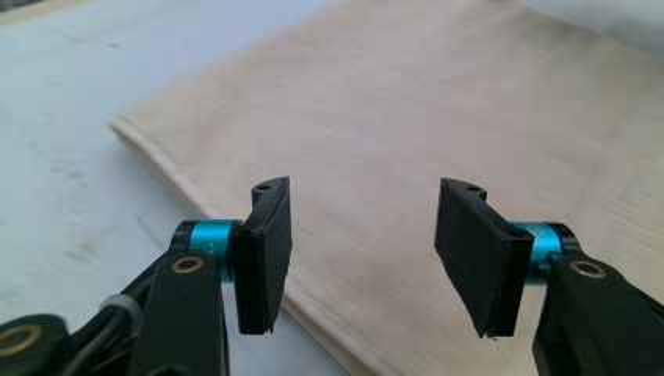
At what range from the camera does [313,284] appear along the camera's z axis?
6.49 inches

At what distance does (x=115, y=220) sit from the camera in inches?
7.14

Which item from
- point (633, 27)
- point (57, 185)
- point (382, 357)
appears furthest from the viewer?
point (633, 27)

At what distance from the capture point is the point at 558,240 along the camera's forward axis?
0.250 feet

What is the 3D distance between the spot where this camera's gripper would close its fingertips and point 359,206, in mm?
81

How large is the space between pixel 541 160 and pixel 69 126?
312 millimetres

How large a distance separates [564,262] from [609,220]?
170 millimetres

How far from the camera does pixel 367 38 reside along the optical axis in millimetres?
305

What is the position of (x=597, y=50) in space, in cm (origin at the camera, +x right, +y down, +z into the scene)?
(24.3, -12.6, 30.8)

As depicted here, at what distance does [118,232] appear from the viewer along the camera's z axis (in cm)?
17.7

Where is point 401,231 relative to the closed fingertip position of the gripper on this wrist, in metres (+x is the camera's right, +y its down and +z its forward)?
(0.028, 0.016, 0.071)

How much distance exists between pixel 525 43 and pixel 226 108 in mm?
275

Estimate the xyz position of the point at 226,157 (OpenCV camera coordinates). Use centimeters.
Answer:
(-6.6, -1.9, 21.1)

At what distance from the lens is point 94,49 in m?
0.279

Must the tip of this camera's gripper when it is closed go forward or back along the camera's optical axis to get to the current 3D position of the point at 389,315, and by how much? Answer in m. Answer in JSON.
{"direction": "forward", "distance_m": 0.043}

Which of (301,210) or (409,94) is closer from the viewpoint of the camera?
(301,210)

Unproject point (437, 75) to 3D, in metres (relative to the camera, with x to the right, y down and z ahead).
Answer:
(0.085, -0.091, 0.274)

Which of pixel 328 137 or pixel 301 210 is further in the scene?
pixel 328 137

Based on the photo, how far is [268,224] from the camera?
78 millimetres

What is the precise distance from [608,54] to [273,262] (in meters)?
0.373

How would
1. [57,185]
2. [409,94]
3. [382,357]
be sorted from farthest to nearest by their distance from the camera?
[409,94] → [57,185] → [382,357]

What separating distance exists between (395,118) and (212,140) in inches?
4.94

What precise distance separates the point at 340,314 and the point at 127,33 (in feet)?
0.983

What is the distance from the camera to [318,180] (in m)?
0.204

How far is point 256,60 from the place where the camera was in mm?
274

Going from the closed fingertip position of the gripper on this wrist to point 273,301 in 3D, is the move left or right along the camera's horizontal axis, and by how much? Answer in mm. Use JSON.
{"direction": "left", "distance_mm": 24}

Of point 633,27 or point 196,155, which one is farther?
point 633,27
